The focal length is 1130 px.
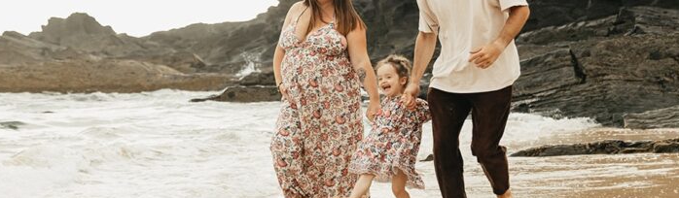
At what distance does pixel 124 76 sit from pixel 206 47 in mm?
27159

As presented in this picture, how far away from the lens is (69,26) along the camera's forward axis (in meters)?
79.4

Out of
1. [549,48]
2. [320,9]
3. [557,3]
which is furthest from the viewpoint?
[557,3]

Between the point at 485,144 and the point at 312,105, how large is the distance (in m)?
1.23

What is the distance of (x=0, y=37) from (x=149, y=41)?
73.0 feet

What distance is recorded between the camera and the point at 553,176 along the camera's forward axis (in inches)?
324

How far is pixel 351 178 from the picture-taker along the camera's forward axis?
6086 millimetres

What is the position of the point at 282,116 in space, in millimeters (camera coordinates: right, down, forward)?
(-306, 97, 6064)

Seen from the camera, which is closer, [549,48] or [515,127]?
[515,127]

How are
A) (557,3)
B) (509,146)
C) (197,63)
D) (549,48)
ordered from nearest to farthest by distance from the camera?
(509,146)
(549,48)
(557,3)
(197,63)

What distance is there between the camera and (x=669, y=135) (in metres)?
13.5

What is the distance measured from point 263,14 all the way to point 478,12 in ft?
235

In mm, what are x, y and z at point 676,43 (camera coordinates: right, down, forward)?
(6064, -1007, 20356)

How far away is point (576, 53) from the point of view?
20490 millimetres

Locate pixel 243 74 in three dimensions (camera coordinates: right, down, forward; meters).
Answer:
(-4.49, -1.16, 52.78)

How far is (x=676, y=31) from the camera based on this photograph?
70.4 ft

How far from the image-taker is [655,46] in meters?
20.2

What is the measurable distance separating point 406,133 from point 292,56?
98 centimetres

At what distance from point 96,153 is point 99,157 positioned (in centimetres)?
8

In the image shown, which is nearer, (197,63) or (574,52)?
(574,52)

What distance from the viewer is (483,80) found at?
4875 millimetres

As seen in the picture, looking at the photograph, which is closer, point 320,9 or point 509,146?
point 320,9

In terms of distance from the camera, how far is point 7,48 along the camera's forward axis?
5655 centimetres
